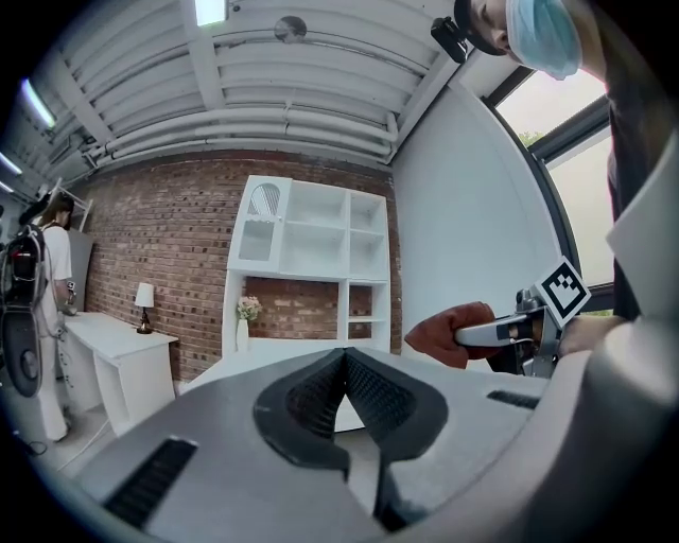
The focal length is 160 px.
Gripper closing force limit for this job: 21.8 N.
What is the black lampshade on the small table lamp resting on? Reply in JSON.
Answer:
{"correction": "The lampshade is white, not black.", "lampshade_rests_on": "a dark lamp base"}
How far does the camera sit from the cloth at x=452, y=327? I need it in cm. Answer in JSON.
Answer:
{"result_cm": 20.1}
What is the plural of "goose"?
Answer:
The plural of "goose" is "geese".
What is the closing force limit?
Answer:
The gripper closing force limit is 21.8 N.
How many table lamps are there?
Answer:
There is one table lamp.
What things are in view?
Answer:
In view are a gripper, a reddish-brown cloth, shelves, a desk, a lamp, flowers in a vase, a brick wall, a window and two people.
What's the distance between pixel x=449, y=278 and the cloth at x=452, y=327? I need it in cm. Answer in JSON.
Answer:
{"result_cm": 95.5}
